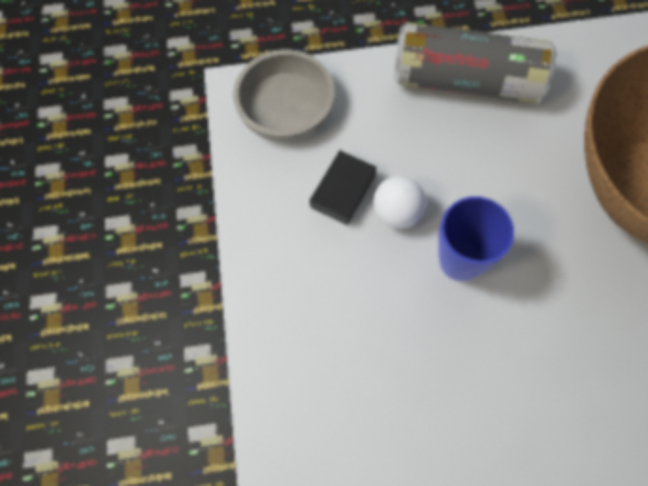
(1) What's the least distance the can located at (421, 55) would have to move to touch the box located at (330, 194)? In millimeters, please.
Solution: 82 mm
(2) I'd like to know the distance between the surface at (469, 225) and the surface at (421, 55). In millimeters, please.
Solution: 155 mm
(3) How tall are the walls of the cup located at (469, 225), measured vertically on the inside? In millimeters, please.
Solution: 65 mm
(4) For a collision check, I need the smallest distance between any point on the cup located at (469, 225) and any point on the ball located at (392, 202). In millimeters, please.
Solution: 23 mm
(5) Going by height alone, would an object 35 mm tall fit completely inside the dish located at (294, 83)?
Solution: no
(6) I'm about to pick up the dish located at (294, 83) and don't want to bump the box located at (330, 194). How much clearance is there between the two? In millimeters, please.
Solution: 29 mm
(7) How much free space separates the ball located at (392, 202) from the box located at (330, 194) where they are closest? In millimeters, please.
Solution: 11 mm
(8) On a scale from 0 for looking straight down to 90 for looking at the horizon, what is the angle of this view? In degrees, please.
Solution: 21 degrees
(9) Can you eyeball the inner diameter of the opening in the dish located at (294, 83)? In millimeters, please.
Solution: 81 mm
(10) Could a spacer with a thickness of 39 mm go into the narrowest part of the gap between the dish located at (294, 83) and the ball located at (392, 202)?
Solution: yes
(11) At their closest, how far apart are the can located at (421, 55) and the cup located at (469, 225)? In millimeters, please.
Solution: 129 mm
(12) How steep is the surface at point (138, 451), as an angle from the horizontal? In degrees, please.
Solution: 0 degrees
